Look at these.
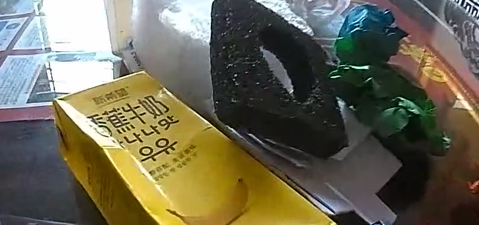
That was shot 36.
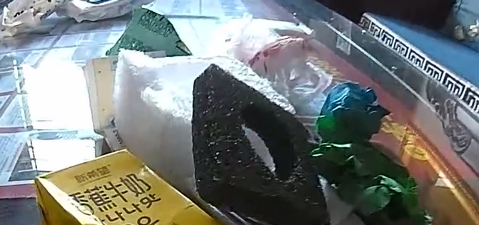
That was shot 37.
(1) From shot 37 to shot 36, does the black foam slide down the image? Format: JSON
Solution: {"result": "no"}
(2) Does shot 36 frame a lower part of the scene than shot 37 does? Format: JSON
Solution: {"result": "yes"}
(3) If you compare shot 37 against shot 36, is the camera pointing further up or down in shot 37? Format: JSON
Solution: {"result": "up"}
